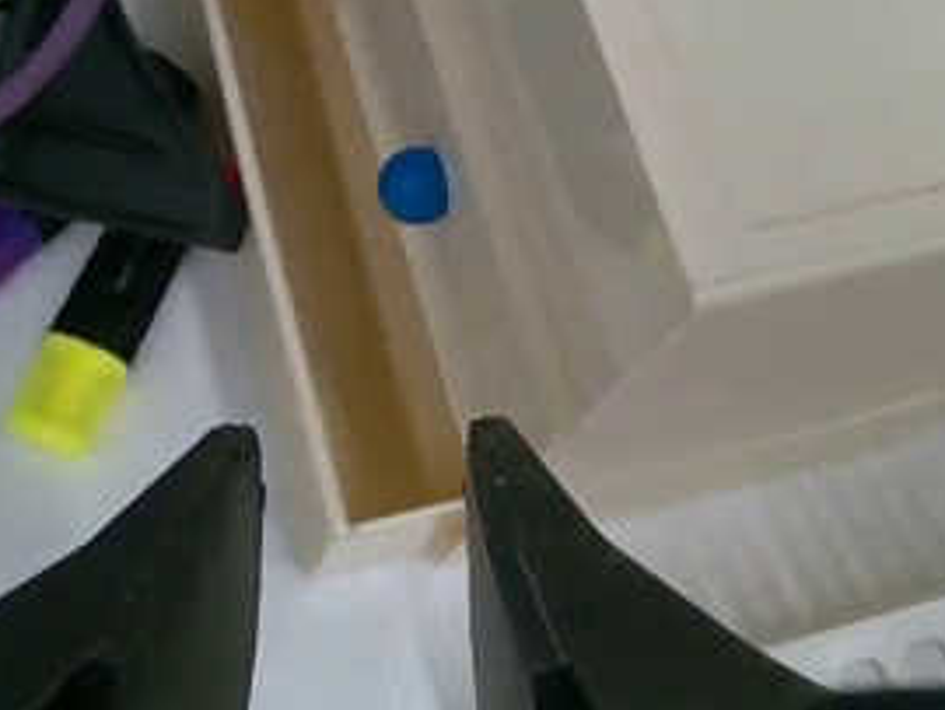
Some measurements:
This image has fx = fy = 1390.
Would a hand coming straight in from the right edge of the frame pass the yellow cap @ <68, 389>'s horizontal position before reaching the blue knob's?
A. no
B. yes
A.

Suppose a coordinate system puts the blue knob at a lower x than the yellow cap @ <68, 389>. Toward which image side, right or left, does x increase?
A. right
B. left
B.

